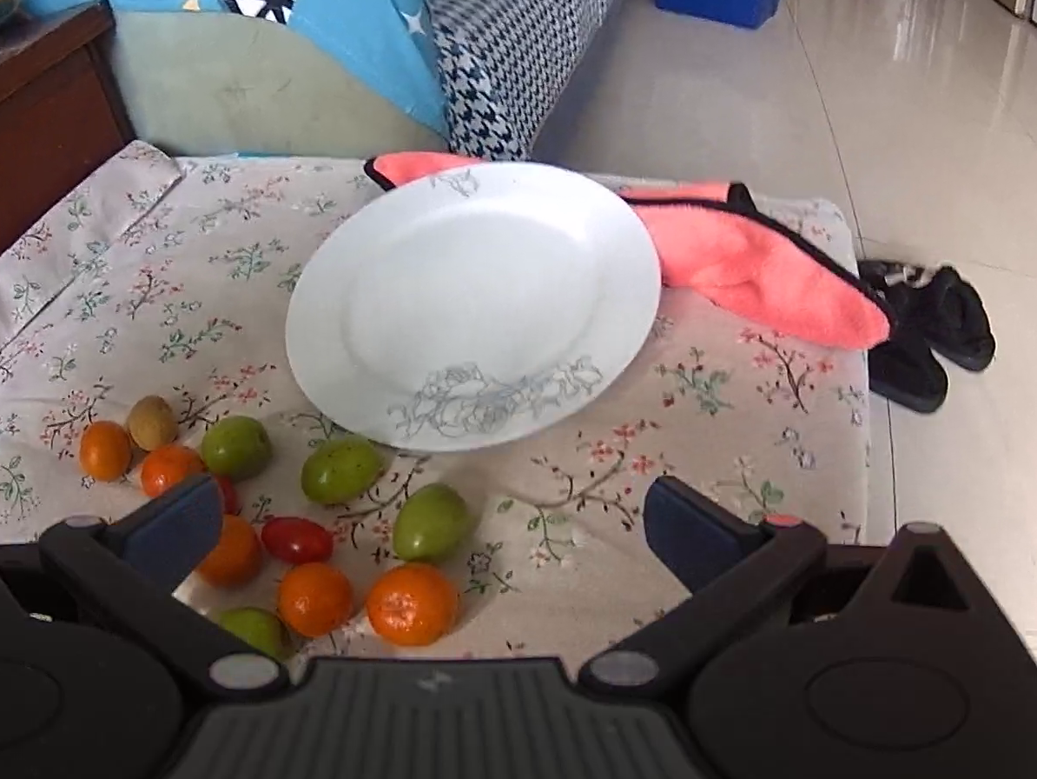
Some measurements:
Checking the white plate against the orange at (410, 605), the one with less depth is the orange.
A string stretched from the smaller tomato at (290, 539) to the orange at (410, 605) would measure 6.3 centimeters.
Measured across, the white plate comes to 20.2 centimeters.
As far as I can tell, the smaller tomato at (290, 539) is 25.3 centimeters from the camera.
